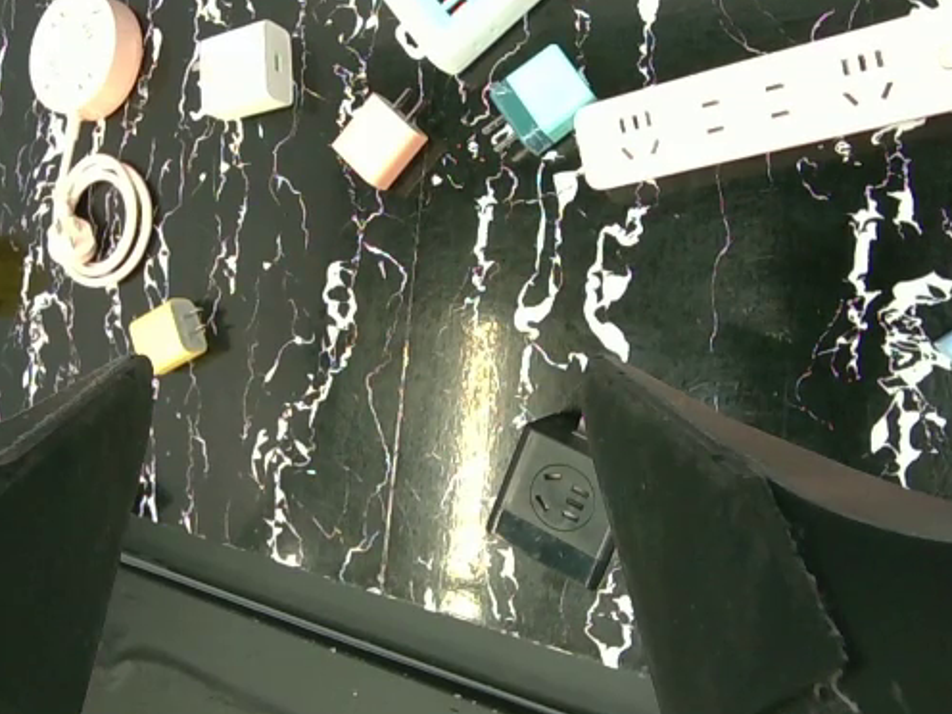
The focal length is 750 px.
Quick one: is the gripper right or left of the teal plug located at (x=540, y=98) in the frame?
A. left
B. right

A

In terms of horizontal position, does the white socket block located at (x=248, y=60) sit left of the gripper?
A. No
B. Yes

B

